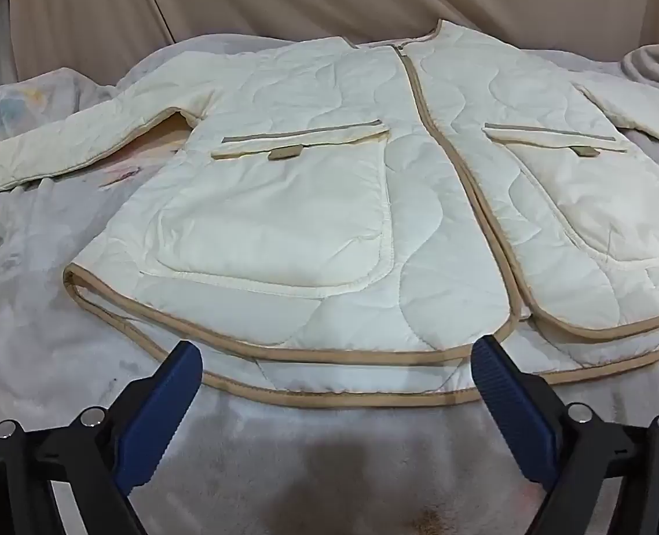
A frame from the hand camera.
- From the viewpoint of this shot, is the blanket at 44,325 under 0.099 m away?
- no
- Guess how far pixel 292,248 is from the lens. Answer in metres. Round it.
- Roughly 0.20 m from the viewpoint.
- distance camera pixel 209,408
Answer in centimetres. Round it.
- 15 cm.
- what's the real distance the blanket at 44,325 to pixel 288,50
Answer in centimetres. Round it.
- They're about 53 cm apart.
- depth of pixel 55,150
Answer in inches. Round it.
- I'd say 16 in.
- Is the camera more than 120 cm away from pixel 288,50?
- no
